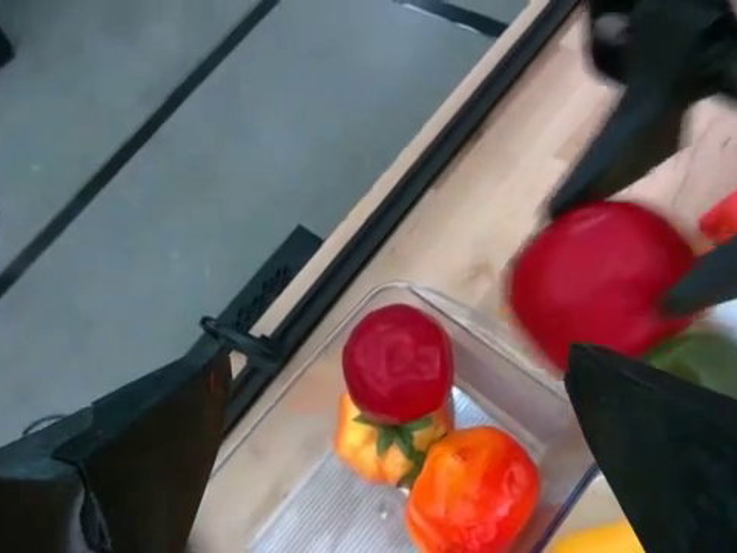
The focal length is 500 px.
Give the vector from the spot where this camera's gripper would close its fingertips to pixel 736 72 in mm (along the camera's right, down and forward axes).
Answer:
(119, -90, 63)

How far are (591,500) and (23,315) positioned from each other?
65.88 inches

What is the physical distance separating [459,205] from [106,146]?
166.6 centimetres

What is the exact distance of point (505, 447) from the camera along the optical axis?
265mm

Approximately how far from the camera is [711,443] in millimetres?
70

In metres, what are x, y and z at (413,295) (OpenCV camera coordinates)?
(0.027, 0.012, 0.305)

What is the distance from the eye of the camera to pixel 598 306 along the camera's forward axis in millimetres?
165

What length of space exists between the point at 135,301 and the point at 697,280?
1.499m

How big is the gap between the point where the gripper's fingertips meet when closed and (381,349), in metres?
0.169

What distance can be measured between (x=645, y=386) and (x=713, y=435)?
15mm

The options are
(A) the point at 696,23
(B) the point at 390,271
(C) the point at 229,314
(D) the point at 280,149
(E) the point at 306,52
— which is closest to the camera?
(A) the point at 696,23

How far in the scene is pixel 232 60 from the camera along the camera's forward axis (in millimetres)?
1767

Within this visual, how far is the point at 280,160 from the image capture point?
154.2 centimetres

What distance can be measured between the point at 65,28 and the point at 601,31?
245.2 centimetres

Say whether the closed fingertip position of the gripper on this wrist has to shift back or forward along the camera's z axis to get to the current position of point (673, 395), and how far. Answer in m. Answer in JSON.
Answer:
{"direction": "back", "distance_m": 0.031}

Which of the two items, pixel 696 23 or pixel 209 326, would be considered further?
pixel 209 326

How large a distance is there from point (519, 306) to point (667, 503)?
109mm

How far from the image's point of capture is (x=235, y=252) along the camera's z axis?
143.6cm

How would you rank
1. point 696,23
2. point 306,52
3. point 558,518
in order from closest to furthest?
1. point 696,23
2. point 558,518
3. point 306,52

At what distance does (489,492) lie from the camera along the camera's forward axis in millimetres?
251

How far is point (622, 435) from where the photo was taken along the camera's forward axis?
8.9 centimetres

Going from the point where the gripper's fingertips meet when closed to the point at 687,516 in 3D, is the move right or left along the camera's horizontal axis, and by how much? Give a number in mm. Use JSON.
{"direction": "right", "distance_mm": 41}

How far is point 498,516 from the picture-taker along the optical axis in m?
0.249

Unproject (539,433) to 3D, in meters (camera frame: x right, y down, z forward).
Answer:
(0.104, 0.096, 0.304)

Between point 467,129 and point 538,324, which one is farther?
point 467,129

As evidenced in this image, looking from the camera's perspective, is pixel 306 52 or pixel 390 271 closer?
pixel 390 271

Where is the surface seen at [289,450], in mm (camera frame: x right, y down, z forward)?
(-61, 133, 376)
